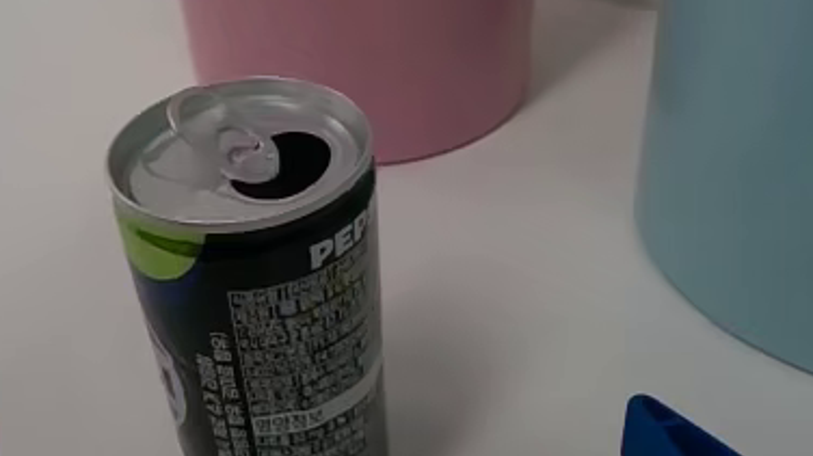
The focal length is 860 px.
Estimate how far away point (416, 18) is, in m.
0.302
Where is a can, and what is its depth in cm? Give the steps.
Position in the image: (260, 344)
Edge pixels: (150, 334), (379, 301)
Size in pixels = sqrt((379 - 150)^2 + (334 - 301)^2) = 231 px
Real size: about 4.7 cm
Depth = focal length * real size / size in pixels = 860 * 4.7 / 231 = 17.5 cm
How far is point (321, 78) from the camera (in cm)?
31.4
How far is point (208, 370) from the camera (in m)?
0.167
